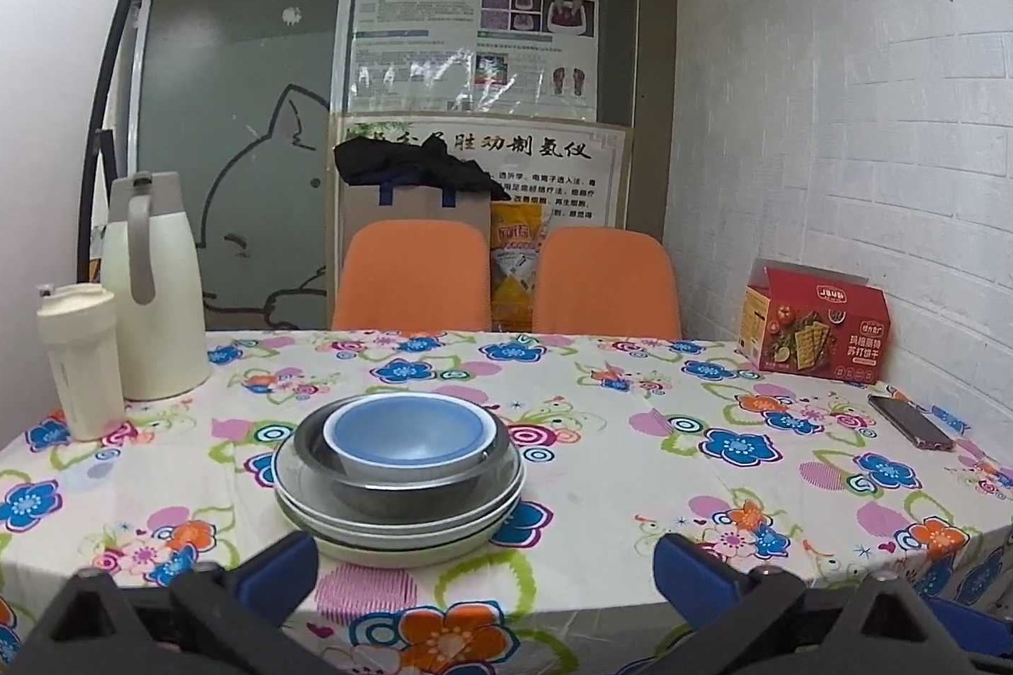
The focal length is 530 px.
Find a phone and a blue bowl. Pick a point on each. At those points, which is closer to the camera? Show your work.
Phone: pixel (903, 414), depth ~ 57.2 cm
Blue bowl: pixel (387, 437), depth ~ 38.5 cm
Depths: 38.5 < 57.2
Answer: blue bowl
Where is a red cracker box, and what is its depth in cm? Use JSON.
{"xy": [807, 321], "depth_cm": 68.9}
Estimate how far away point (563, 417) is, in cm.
54.0
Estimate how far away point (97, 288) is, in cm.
41.1
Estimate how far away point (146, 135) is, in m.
1.40
